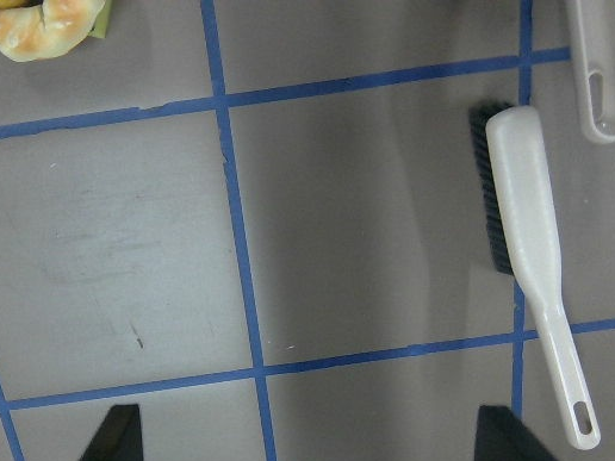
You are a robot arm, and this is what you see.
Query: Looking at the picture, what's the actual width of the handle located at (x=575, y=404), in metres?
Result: 0.024 metres
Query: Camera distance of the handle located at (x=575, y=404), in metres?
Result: 0.441 metres
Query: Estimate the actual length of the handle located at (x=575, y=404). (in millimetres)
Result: 116 millimetres
